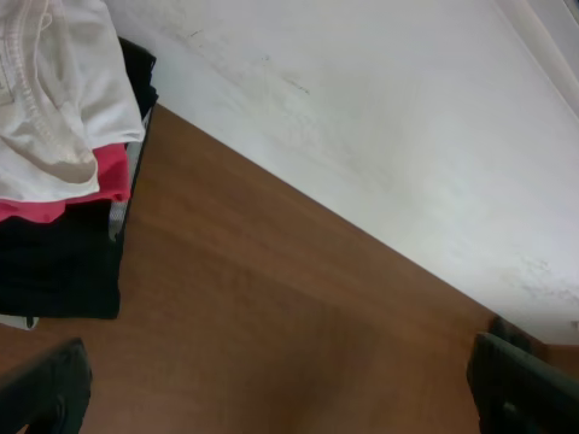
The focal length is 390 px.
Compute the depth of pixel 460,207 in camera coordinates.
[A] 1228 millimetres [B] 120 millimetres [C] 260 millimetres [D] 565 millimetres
[D] 565 millimetres
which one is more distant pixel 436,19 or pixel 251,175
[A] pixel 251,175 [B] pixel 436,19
[A] pixel 251,175
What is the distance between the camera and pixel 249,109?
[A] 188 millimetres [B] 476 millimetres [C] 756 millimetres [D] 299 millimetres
[B] 476 millimetres
